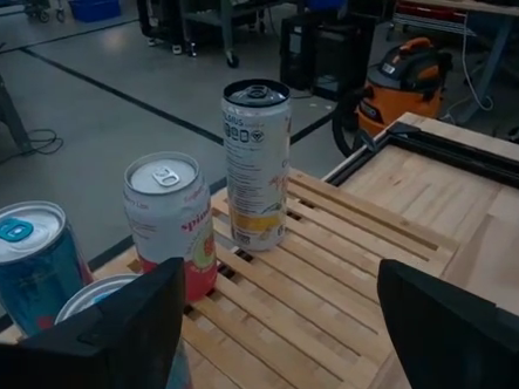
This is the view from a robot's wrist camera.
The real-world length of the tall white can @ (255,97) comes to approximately 16 centimetres.
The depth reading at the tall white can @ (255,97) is 30 centimetres.
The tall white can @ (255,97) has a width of 5 centimetres.
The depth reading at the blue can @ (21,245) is 20 centimetres.
